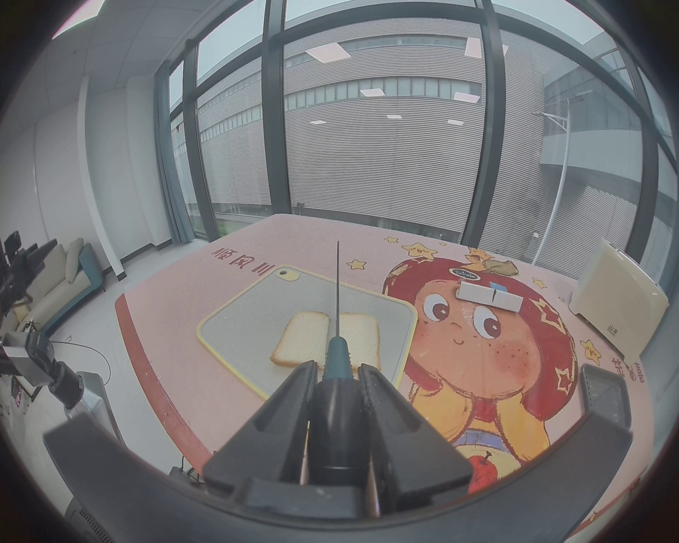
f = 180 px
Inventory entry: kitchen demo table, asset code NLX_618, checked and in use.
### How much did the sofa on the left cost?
Can't tell from the photo.

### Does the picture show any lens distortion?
Yes, it has a strong fisheye look, with curved lines and dark corners.

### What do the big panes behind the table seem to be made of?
They seem to be made of clear glass.

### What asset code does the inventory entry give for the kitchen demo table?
The asset code given is NLX_618.

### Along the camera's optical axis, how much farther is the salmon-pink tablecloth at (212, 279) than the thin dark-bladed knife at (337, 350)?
22.5 centimeters

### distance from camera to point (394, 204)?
118.2 centimeters

